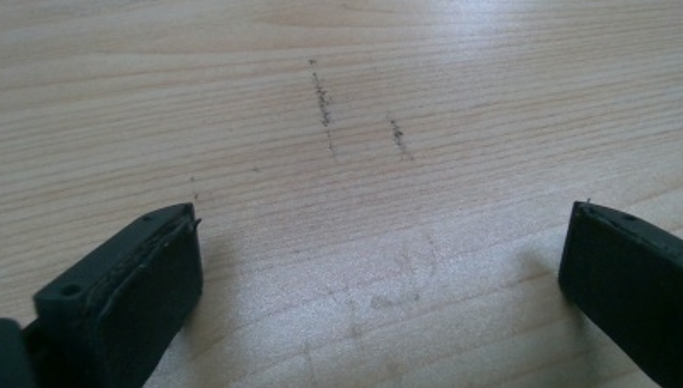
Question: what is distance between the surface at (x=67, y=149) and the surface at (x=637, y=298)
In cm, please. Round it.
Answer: 16 centimeters or so.

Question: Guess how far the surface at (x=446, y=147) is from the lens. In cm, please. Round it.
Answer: Roughly 12 centimeters.

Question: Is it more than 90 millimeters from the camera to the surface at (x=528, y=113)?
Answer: yes

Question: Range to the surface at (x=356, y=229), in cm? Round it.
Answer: Estimated at 10 centimeters.

